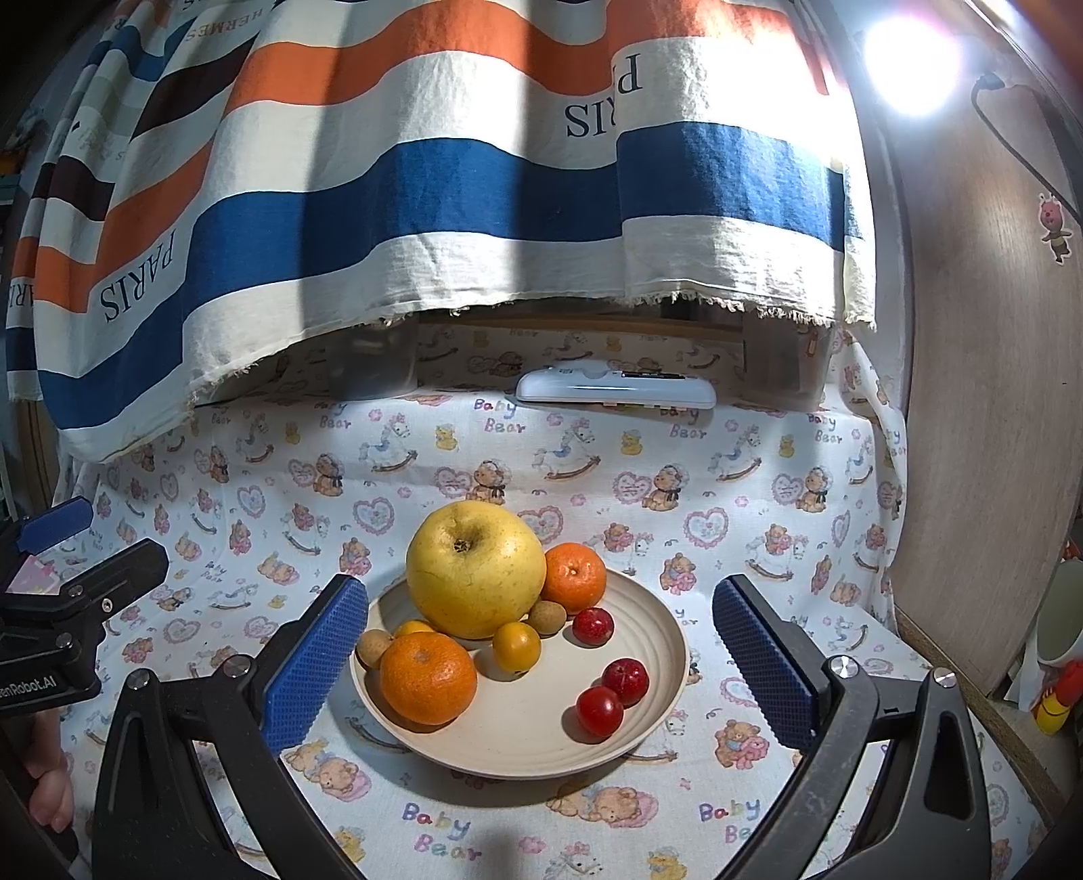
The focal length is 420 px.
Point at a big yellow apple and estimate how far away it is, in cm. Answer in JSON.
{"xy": [475, 563], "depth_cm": 22.0}
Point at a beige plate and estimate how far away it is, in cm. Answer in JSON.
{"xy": [520, 728], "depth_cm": 17.9}
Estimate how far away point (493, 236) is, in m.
0.24
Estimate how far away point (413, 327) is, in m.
0.32
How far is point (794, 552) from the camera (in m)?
0.28
